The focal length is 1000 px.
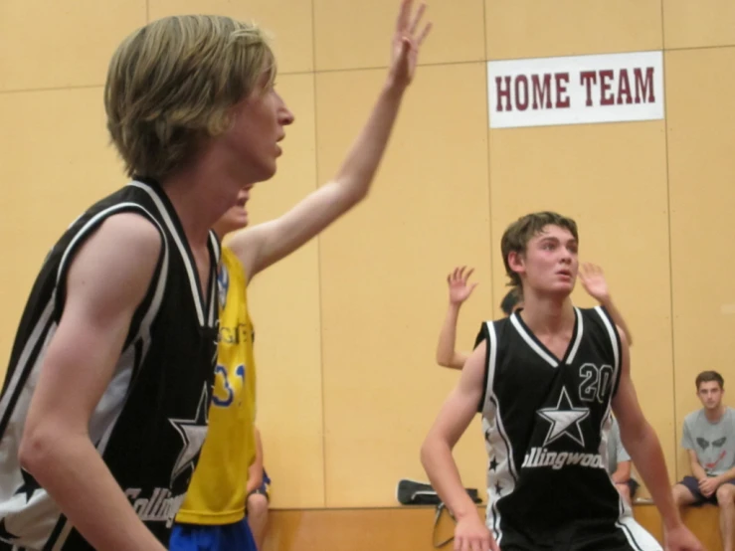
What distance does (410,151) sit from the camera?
834 centimetres

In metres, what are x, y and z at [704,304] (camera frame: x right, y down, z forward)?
(2.68, 0.23, 7.98)

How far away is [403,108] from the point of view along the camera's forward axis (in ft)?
27.7

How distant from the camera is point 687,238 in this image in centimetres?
804

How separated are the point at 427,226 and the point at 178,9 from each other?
114 inches

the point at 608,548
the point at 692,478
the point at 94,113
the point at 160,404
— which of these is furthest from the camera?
the point at 94,113

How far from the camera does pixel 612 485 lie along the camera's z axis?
12.9 feet

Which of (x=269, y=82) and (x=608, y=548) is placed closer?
(x=269, y=82)

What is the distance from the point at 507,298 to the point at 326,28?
3348 mm

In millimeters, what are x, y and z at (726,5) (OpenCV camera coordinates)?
(2889, -2172, 8078)

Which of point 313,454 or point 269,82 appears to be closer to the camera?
point 269,82

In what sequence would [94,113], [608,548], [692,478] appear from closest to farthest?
[608,548] < [692,478] < [94,113]

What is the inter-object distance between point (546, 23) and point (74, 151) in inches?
165

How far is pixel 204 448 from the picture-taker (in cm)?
275

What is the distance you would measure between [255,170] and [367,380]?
6435 mm

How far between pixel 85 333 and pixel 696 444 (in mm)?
6770

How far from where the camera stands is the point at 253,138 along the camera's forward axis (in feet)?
6.06

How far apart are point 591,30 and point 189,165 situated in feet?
22.9

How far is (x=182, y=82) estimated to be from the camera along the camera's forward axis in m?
1.72

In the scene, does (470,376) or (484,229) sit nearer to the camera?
(470,376)

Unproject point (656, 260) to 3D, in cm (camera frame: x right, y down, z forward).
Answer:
(232, -12, 805)

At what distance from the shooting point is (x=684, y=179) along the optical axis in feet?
26.5

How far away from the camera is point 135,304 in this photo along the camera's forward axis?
1.54m
